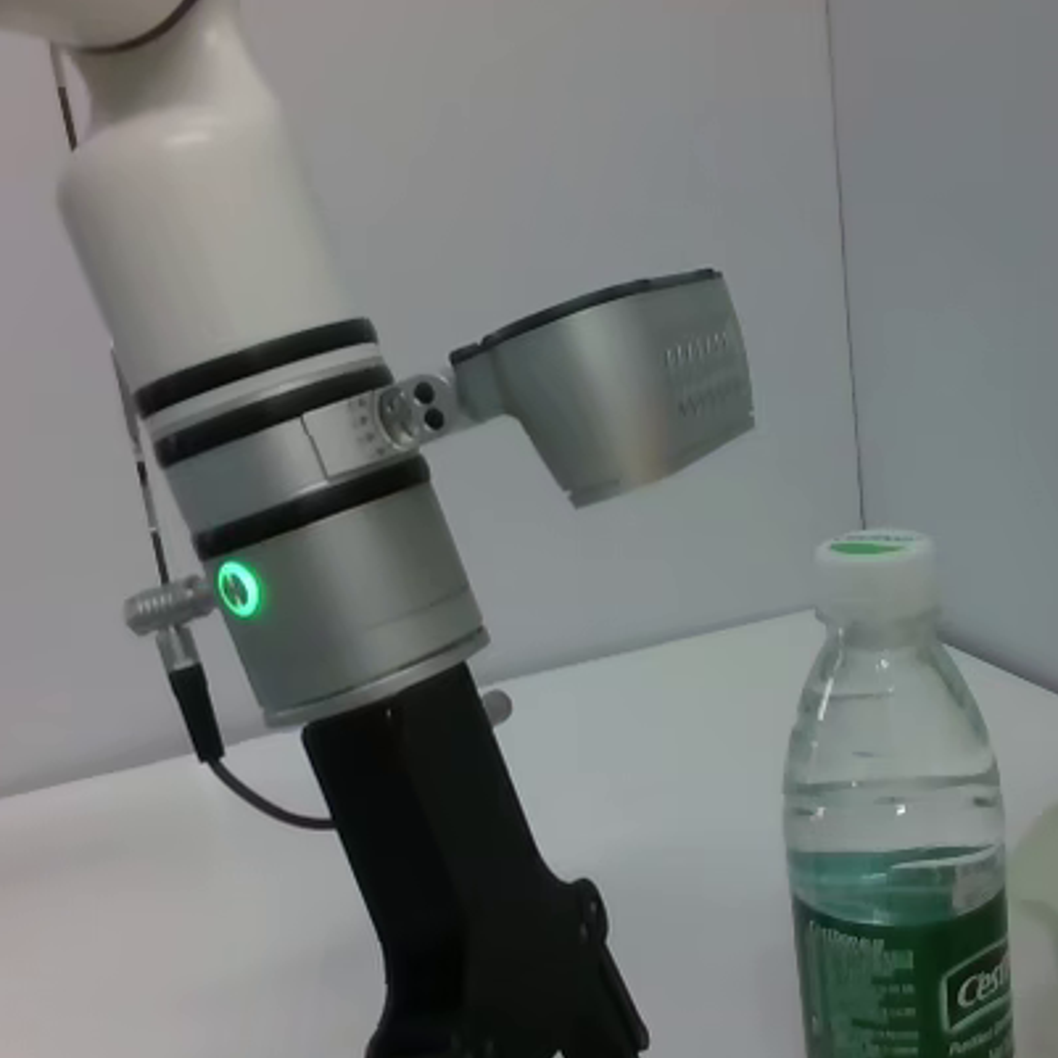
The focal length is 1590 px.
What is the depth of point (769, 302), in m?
0.919
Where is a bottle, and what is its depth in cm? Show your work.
Position in the image: (893, 787)
Edges: (788, 862), (1005, 851)
Apparent size = √((1005 − 788)² + (862 − 851)²) = 217 px
True size ≈ 5.8 cm
Distance = focal length × true size / apparent size = 1590 × 5.8 / 217 = 42.5 cm
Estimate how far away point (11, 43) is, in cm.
74.1
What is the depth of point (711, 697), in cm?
84.4
